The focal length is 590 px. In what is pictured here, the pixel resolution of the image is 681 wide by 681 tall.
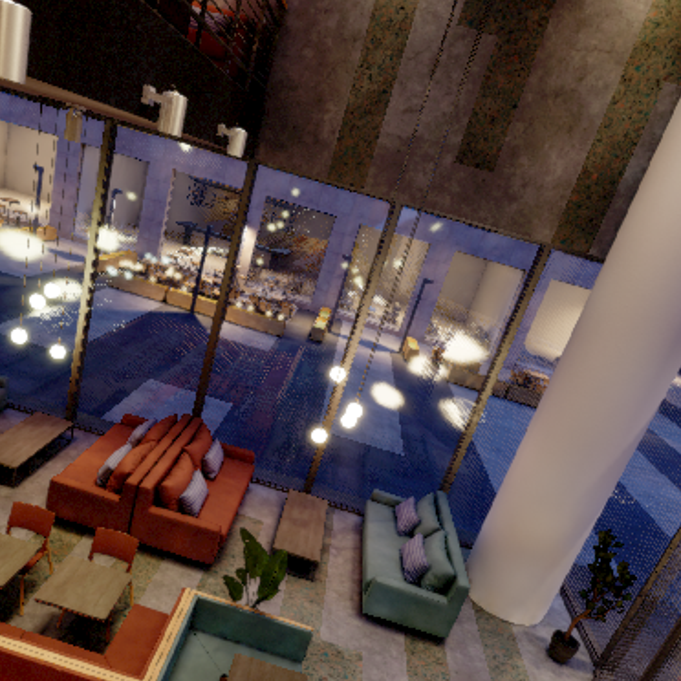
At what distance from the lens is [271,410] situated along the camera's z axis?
13.3 meters

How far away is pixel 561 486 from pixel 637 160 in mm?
4059

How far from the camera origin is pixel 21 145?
32480 mm

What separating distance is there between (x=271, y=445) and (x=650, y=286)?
720 cm

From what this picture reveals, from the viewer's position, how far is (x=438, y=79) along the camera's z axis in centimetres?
775

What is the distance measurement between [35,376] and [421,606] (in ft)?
29.0

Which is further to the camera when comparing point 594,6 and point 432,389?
point 432,389

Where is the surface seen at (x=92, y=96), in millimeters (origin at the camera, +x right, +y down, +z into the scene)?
(-1383, -1322, 3310)

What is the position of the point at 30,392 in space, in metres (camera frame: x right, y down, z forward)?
(-5.90, 1.01, 10.52)

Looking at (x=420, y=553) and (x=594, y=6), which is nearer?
(x=420, y=553)

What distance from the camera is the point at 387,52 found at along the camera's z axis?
303 inches

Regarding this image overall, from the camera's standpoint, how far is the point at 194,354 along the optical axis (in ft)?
51.0

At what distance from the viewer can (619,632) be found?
7032mm

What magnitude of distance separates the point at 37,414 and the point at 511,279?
73.3 ft

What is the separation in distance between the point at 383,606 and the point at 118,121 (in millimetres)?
7067

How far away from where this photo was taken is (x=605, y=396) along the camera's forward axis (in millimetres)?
6897

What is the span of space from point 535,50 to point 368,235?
2528 cm

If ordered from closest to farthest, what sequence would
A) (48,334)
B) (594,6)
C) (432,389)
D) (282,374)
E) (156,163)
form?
(594,6), (48,334), (282,374), (432,389), (156,163)

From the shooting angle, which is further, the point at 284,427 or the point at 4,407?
the point at 284,427

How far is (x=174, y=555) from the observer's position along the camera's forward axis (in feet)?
22.0

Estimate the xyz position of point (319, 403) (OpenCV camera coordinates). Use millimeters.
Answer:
(-589, 1670, 14709)

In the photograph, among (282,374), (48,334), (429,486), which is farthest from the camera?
(282,374)

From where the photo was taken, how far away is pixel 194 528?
649 centimetres
